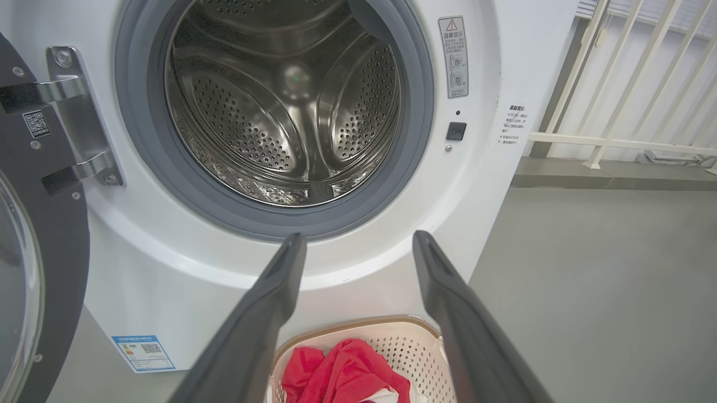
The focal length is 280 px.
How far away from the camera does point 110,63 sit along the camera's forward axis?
0.248m

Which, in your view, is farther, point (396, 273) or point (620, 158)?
point (620, 158)

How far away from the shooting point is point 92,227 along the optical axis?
0.313 m

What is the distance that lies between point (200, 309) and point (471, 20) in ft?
1.692

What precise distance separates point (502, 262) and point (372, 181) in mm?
648

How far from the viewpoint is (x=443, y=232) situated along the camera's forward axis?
40.1 cm

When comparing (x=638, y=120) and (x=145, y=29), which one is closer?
(x=145, y=29)

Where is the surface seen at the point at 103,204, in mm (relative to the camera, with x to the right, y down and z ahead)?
(-299, 11, 311)

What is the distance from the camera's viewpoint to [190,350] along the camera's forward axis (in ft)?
1.502

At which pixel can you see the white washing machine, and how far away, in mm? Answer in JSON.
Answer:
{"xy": [493, 66], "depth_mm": 299}

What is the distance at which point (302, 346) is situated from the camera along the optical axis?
0.436m

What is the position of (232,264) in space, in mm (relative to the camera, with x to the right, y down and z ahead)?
(-181, 100, 392)

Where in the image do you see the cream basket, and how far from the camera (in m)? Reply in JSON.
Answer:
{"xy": [414, 341], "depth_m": 0.481}

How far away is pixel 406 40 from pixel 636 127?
1611 mm

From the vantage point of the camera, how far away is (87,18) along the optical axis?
0.741 feet

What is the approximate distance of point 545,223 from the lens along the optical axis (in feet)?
3.373

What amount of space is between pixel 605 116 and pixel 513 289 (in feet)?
3.511

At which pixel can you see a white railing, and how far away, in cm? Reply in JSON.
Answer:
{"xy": [633, 83], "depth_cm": 111.7}

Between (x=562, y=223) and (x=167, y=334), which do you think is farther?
(x=562, y=223)

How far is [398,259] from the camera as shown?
0.415 metres
